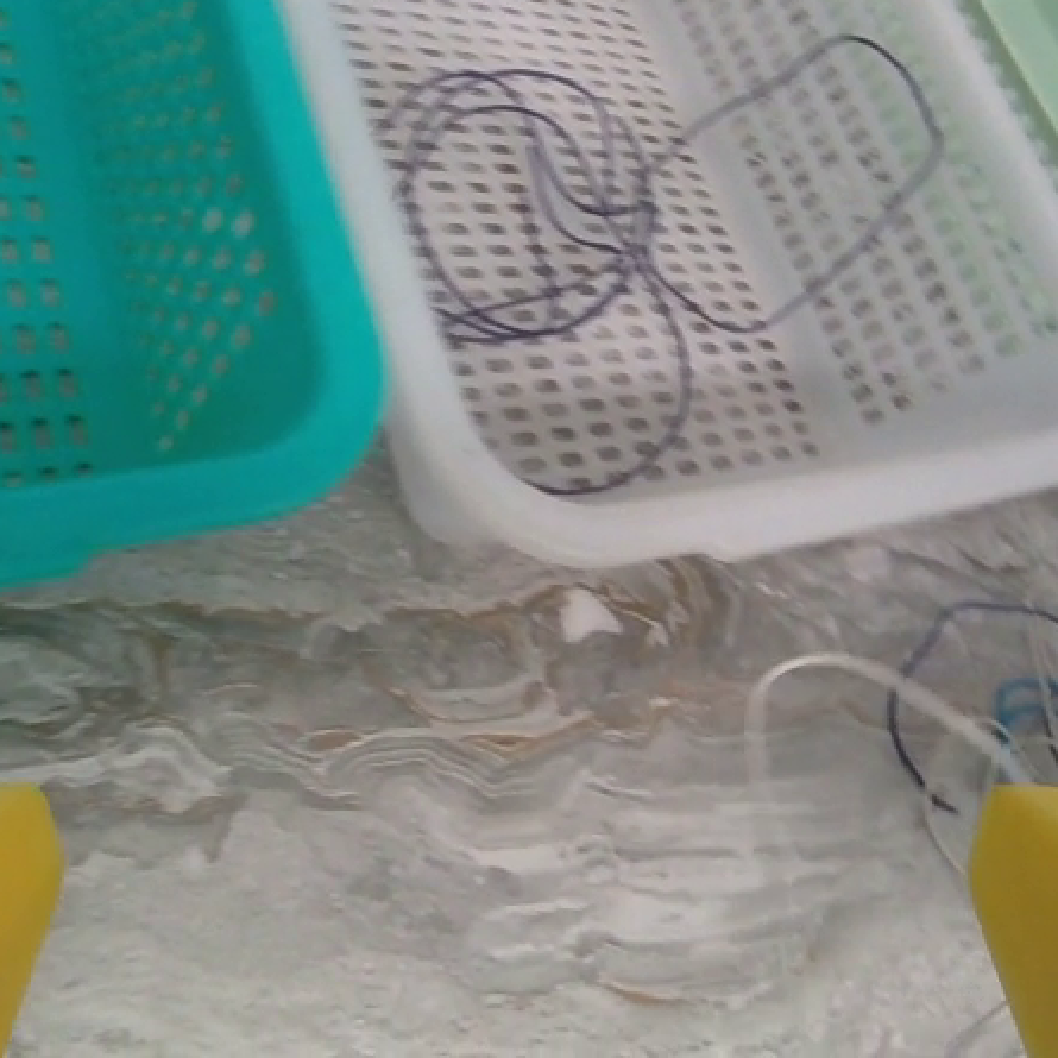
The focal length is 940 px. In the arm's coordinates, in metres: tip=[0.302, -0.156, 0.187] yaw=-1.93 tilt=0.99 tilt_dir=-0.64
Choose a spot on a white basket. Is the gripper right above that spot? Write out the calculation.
White basket: pixel (971, 369)
Spot straight below the gripper: (243, 917)
Gap right in the image ≈ 0.227 m
Gap up in the image ≈ 0.186 m
Image right, in the arm's axes = (cos(yaw), sin(yaw)) = (cos(-1.93), sin(-1.93)) = (-0.352, -0.936)
Image up, in the arm's axes = (-sin(yaw), cos(yaw)) = (0.936, -0.352)
Move = gap right × image right + gap up × image up = 0.227 × (-0.352, -0.936) + 0.186 × (0.936, -0.352) = (0.094, -0.278) m
Goal = tip + move = (0.302, -0.156) + (0.094, -0.278) = (0.396, -0.434) m
Length of the move = √(0.094² + (-0.278)²) = 0.293 m
Lined up (within 0.02 m)? 0.293 ≥ 0.02, so no
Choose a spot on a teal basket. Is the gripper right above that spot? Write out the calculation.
Teal basket: pixel (46, 303)
Spot straight below the gripper: (243, 917)
Gap right in the image ≈ -0.080 m
Gap up in the image ≈ 0.161 m
Image right, in the arm's axes = (cos(yaw), sin(yaw)) = (cos(-1.93), sin(-1.93)) = (-0.352, -0.936)
Image up, in the arm's axes = (-sin(yaw), cos(yaw)) = (0.936, -0.352)
Move = gap right × image right + gap up × image up = -0.080 × (-0.352, -0.936) + 0.161 × (0.936, -0.352) = (0.179, 0.018) m
Goal = tip + move = (0.302, -0.156) + (0.179, 0.018) = (0.481, -0.138) m
Length of the move = √(0.179² + 0.018²) = 0.180 m
Lined up (within 0.02 m)? 0.180 ≥ 0.02, so no
